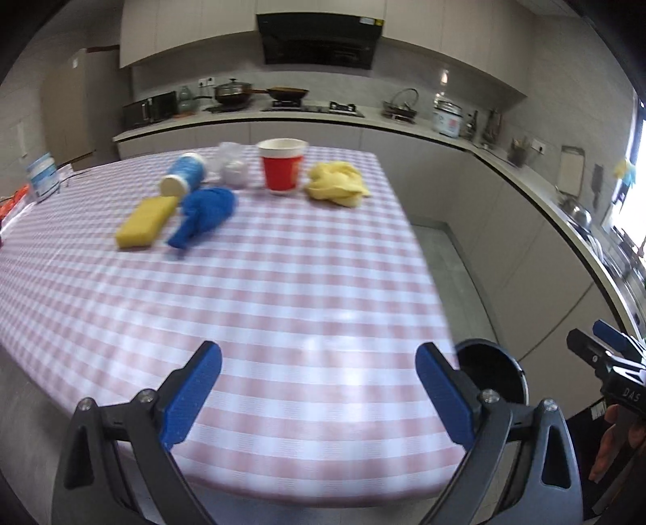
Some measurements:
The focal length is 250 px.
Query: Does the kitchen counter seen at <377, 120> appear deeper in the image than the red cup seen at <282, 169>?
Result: Yes.
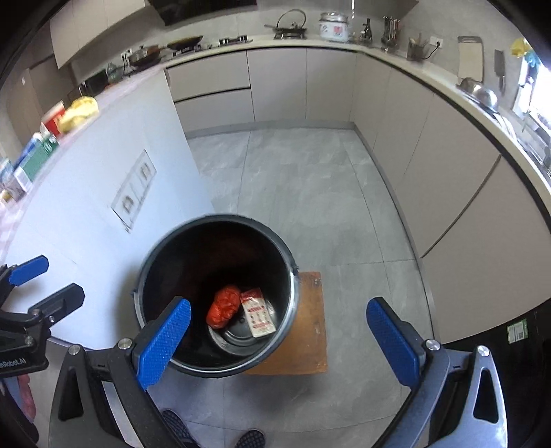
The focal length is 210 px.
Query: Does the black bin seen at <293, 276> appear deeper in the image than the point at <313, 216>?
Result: No.
